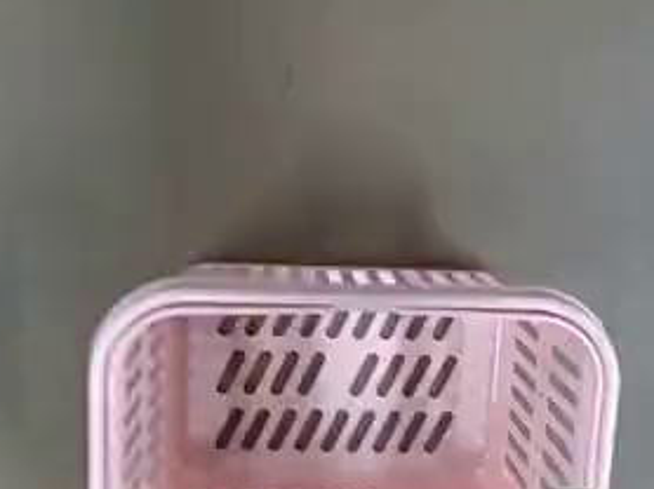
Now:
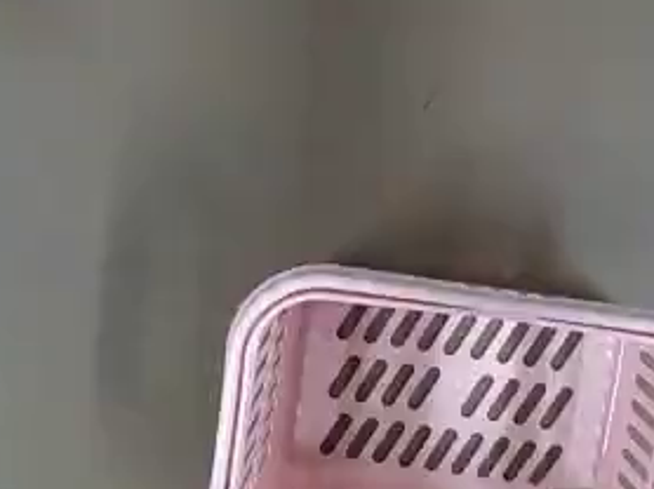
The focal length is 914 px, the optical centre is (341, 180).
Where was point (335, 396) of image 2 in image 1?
[224, 391]
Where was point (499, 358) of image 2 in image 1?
[382, 335]
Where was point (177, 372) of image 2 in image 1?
[61, 388]
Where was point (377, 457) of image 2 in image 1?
[272, 445]
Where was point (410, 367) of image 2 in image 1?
[295, 355]
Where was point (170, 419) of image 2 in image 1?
[60, 435]
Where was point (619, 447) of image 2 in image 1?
[506, 409]
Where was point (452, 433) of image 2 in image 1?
[344, 413]
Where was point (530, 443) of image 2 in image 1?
[421, 413]
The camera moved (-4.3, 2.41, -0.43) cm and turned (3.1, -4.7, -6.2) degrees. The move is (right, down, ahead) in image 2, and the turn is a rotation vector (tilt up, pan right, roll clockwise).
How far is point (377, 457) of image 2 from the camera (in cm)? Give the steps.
In image 1: (272, 445)
Lens distortion: small
With the camera's turn undone = (272, 445) rotated by (-3.1, 4.7, 6.2) degrees = (315, 493)
Disparity in x = 315 - 377 = -62 px
Pixels from centre = 315 - 341 = -26 px
Depth = (focal length · move right - pixels from centre · move ahead) / disparity = (914 · (-4.3) - (-26) · (-0.43)) / (-62) = (-3930.2 - 11.18) / (-62) = -3941.38 / (-62) = 63.6 cm
